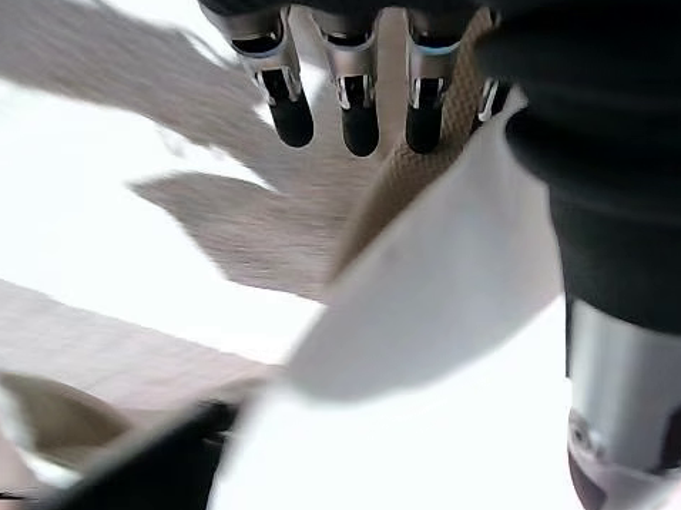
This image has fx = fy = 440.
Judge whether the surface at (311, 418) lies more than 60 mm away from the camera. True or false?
True.
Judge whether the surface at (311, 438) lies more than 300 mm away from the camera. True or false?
False.
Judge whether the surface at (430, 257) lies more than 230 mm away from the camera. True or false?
False.
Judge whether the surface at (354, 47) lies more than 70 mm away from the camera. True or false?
True.
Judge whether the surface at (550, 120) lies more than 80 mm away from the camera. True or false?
False.
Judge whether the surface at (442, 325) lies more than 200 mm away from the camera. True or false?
False.
